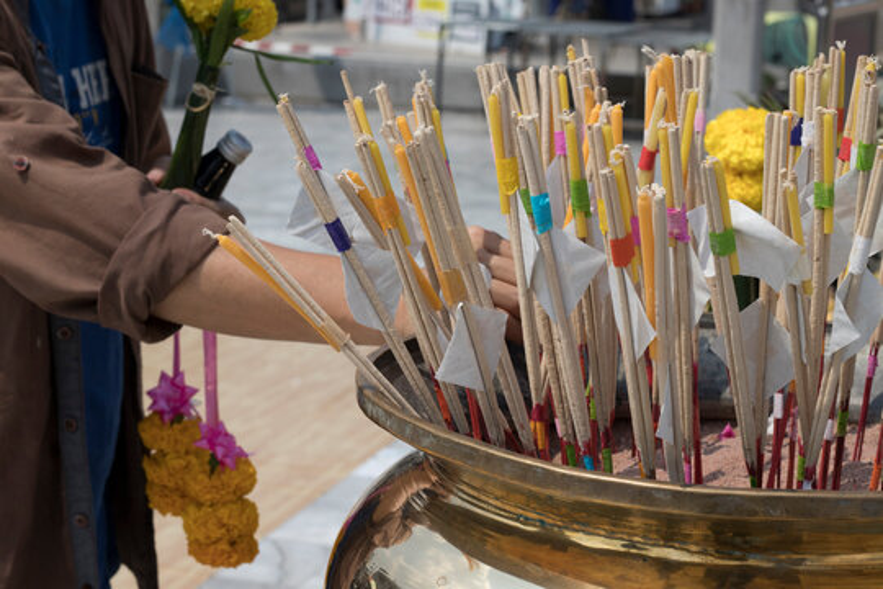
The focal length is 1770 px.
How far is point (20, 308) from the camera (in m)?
2.45
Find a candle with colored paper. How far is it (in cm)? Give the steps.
Location: (829, 169)
Opposite edges: (828, 234), (829, 113)
Apparent size = √((829 − 828)² + (234 − 113)²) = 121 px
Actual size ≈ 10.7 cm
Distance = focal length × actual size / apparent size = 1770 × 10.7 / 121 = 156.5 cm
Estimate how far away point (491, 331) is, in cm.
164.2
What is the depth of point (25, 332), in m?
2.47
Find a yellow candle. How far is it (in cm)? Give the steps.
Location: (416, 200)
Opposite edges: (398, 146), (437, 267)
Apparent size = √((437 − 398)² + (267 − 146)²) = 127 px
Actual size ≈ 11.8 cm
Distance = focal length × actual size / apparent size = 1770 × 11.8 / 127 = 164.5 cm
